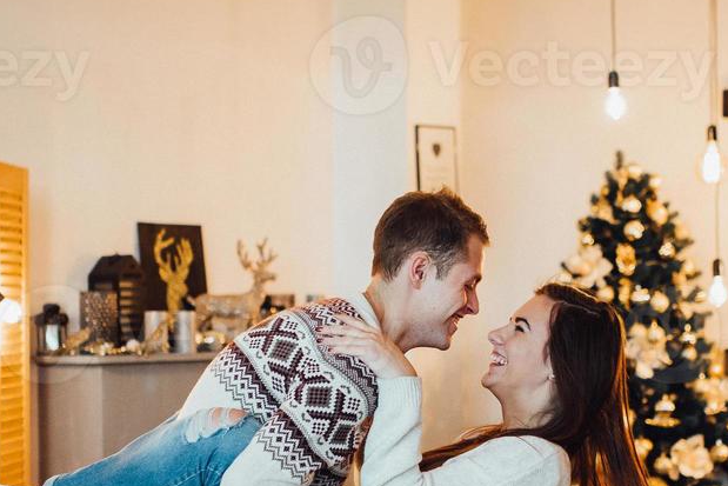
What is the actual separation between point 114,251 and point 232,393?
2.64m

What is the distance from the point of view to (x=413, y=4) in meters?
5.80

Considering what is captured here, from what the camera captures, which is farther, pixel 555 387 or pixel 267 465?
pixel 555 387

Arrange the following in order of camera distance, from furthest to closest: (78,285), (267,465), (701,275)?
(701,275), (78,285), (267,465)

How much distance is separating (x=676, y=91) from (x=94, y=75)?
2.41 meters

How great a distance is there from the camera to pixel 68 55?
5.06m

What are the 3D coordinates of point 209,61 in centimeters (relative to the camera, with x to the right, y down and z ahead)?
(-56, -66, 548)

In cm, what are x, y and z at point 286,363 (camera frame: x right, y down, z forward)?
(-14, 21, 258)

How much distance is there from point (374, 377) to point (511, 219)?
12.5 feet

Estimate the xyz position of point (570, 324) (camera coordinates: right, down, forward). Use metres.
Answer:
(0.45, 0.17, 3.15)

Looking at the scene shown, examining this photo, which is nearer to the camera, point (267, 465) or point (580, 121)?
point (267, 465)

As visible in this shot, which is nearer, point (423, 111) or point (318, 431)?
point (318, 431)

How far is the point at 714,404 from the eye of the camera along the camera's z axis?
5332mm

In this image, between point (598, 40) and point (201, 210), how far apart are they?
1.94 m

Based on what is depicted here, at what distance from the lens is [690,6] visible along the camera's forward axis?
6.07 metres

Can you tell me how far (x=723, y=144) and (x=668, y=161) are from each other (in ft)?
0.80

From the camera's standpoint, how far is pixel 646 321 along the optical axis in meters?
5.41

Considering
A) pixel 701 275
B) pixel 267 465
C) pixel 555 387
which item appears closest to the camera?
pixel 267 465

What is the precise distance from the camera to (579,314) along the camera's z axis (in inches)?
125

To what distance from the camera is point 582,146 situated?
20.6ft

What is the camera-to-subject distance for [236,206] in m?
5.52

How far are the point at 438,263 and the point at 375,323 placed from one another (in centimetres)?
16

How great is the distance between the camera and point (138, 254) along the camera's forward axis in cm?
520
